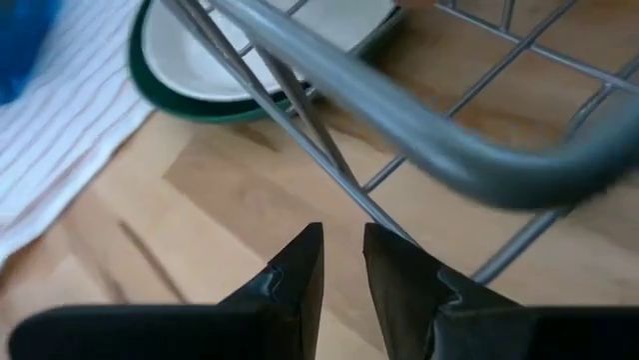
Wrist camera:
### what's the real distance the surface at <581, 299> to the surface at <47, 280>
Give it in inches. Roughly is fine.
14 inches.

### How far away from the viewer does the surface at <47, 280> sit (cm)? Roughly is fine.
26 centimetres.

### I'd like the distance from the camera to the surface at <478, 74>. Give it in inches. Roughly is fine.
8 inches.

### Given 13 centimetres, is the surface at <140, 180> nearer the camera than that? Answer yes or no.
No.

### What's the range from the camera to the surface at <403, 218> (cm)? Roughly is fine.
18 centimetres.

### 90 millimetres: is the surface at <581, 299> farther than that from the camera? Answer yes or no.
Yes.

